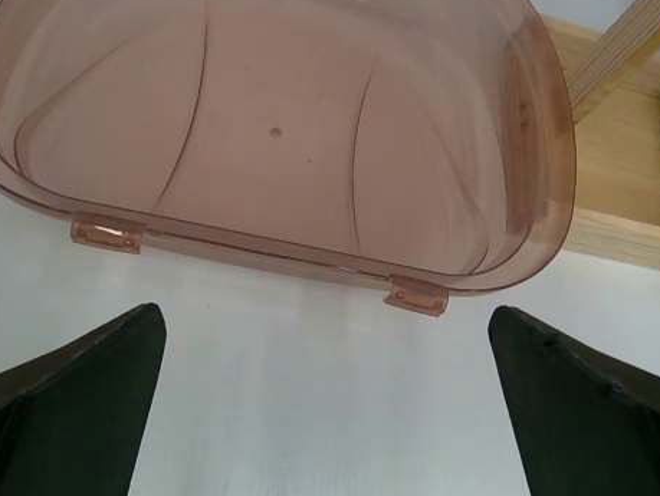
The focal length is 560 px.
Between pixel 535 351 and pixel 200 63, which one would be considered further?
pixel 200 63

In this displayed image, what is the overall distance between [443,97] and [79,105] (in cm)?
30.8

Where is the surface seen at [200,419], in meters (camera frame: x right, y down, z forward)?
(-0.088, 0.116, 0.382)

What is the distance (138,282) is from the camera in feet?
1.33

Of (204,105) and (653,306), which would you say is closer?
(204,105)

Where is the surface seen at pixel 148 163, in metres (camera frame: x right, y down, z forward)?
(-0.141, -0.066, 0.439)

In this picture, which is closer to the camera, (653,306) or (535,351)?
(535,351)

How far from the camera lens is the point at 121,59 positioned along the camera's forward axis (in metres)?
0.46

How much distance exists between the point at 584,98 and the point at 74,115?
41.7 cm

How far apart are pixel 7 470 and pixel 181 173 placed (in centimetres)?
38.5

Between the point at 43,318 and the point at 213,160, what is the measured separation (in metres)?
0.17

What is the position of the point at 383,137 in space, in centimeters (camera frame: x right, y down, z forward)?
(4.8, -10.0, 50.4)

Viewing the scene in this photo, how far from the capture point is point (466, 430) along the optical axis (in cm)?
42.6

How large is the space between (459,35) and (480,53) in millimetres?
28

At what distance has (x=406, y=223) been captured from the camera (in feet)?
1.54

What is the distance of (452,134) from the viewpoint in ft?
1.64

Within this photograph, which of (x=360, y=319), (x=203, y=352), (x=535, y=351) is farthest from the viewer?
(x=360, y=319)

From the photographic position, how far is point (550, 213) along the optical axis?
400 millimetres

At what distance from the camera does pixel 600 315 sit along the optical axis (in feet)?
1.65

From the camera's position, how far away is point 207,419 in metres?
0.38

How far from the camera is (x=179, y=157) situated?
45.1 centimetres

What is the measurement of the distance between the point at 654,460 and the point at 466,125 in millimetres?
453

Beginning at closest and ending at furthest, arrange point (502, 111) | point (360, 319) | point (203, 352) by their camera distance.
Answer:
1. point (203, 352)
2. point (360, 319)
3. point (502, 111)
